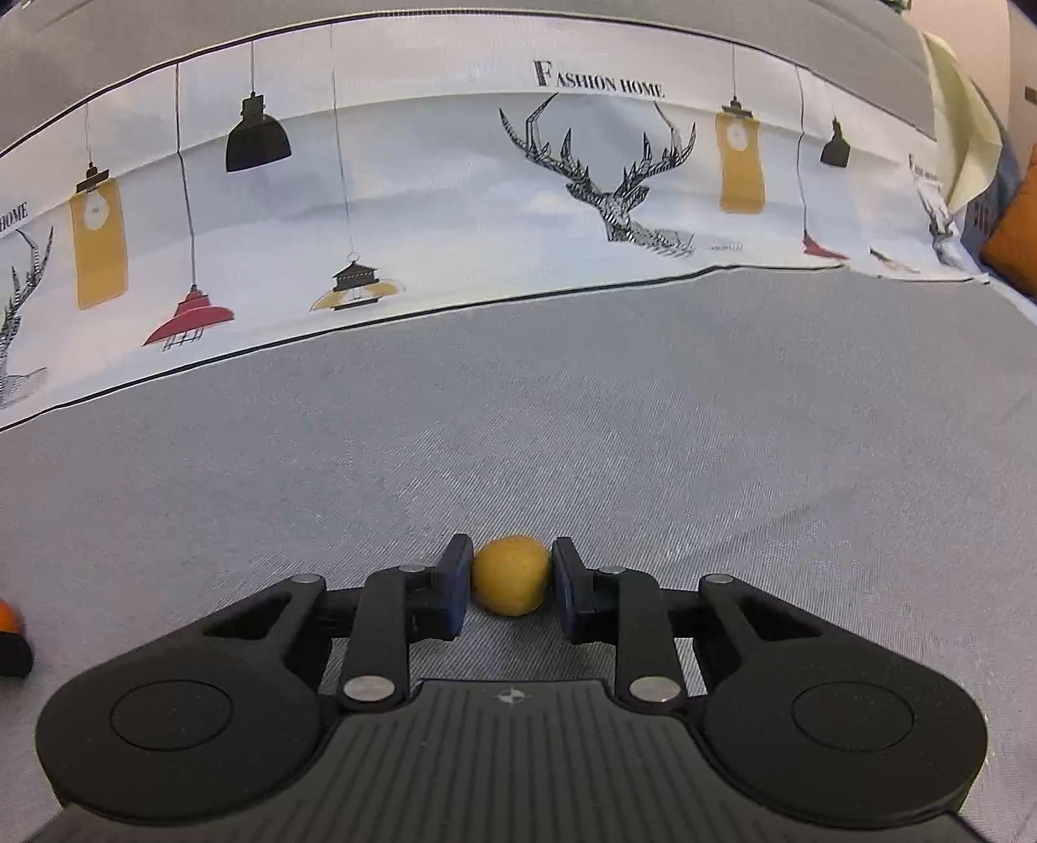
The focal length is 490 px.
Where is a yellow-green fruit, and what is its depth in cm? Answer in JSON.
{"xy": [512, 566], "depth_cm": 12.8}
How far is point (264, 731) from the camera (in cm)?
4.4
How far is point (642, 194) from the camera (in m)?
0.394
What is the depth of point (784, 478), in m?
0.184
